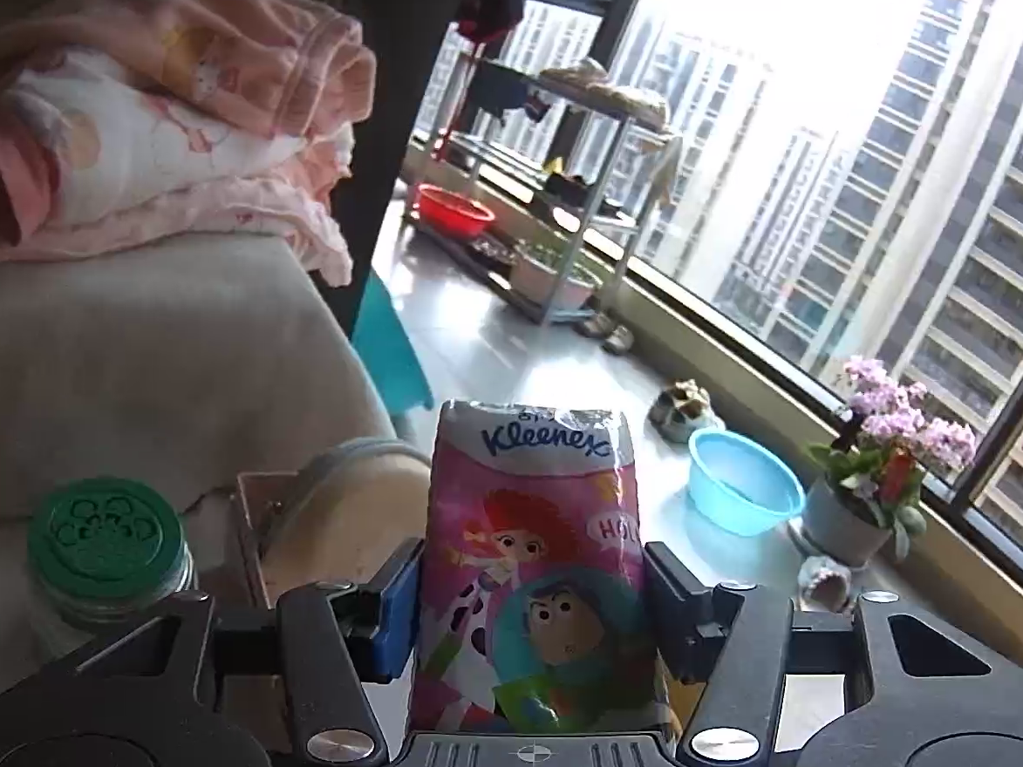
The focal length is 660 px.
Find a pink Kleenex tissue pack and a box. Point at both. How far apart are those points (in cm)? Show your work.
Pink Kleenex tissue pack: at (535, 512), depth ~ 12.5 cm
Box: at (251, 521), depth ~ 26.3 cm
Gap across the image ~ 12.6 cm
Depth gap = 26.3 - 12.5 = 13.8 cm
Distance = sqrt(gap across the image**2 + depth gap**2) = sqrt(12.6**2 + 13.8**2) = 18.7 cm
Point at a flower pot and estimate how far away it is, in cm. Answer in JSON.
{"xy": [862, 530], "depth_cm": 143.6}
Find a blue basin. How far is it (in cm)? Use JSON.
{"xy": [744, 491], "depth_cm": 165.0}
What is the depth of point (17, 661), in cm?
20.3
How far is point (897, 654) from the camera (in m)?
0.074
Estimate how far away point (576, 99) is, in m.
1.949
